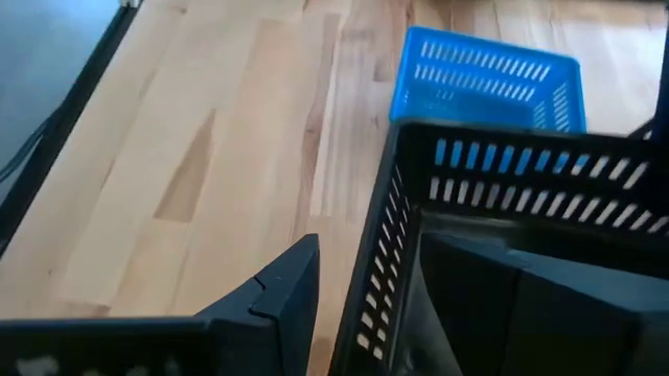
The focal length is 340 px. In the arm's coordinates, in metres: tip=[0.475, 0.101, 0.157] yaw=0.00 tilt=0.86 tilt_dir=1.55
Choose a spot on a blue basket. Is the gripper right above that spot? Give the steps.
Blue basket: pixel (473, 79)
Where the gripper would land: (350, 317)
Gap right in the picture ~ 0.119 m
Gap up in the picture ~ 0.218 m
Picture right, in the arm's axes = (cos(yaw), sin(yaw)) = (cos(0.00), sin(0.00)) = (1.000, 0.000)
Picture up, in the arm's axes = (-sin(yaw), cos(yaw)) = (0.000, 1.000)
Move = gap right * picture right + gap up * picture up = 0.119 * (1.000, 0.000) + 0.218 * (0.000, 1.000) = (0.119, 0.218) m
New position = tip + move = (0.475, 0.101) + (0.119, 0.218) = (0.594, 0.319) m
Length of the move = sqrt(0.119**2 + 0.218**2) = 0.248 m
Lined up (within 0.02 m)? 0.248 >= 0.02, so no
